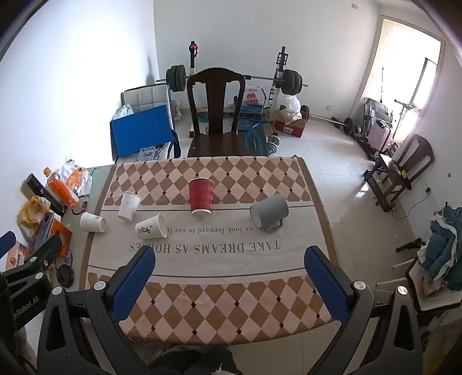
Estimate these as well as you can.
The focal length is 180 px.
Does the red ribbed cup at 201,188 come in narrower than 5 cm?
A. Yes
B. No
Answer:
B
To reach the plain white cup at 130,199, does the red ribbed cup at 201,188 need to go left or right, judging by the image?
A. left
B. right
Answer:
A
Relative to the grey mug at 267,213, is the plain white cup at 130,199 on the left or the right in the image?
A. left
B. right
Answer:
A
